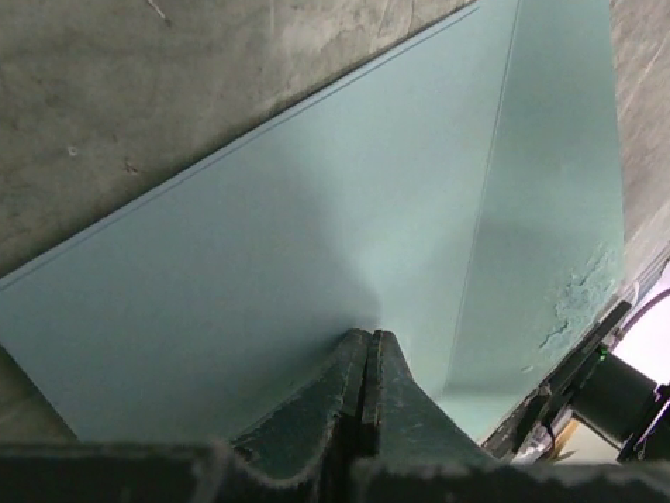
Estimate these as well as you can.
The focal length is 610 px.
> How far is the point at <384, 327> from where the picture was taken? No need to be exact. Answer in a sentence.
The point at <384, 327> has a depth from the camera of 16 cm.
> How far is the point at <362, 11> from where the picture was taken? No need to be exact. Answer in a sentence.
The point at <362, 11> has a depth from the camera of 9 cm.
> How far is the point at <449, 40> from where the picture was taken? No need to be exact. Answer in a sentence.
The point at <449, 40> has a depth from the camera of 11 cm.
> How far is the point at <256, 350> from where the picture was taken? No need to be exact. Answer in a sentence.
The point at <256, 350> has a depth from the camera of 12 cm.
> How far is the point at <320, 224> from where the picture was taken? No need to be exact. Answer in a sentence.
The point at <320, 224> has a depth from the camera of 11 cm.
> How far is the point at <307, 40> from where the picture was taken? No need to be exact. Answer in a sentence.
The point at <307, 40> has a depth from the camera of 9 cm.
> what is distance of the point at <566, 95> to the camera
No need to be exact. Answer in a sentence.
The camera sees the point at <566, 95> at a depth of 14 cm.
